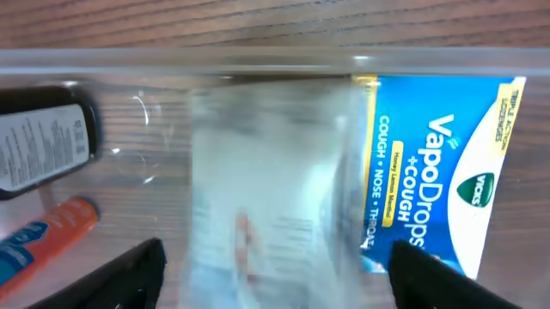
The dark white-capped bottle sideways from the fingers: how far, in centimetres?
12.0 centimetres to the left
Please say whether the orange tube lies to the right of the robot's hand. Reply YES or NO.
NO
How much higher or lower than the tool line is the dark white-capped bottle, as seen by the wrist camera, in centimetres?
1.9 centimetres up
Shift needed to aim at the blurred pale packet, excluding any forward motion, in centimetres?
0.3 centimetres to the left, 0.5 centimetres up
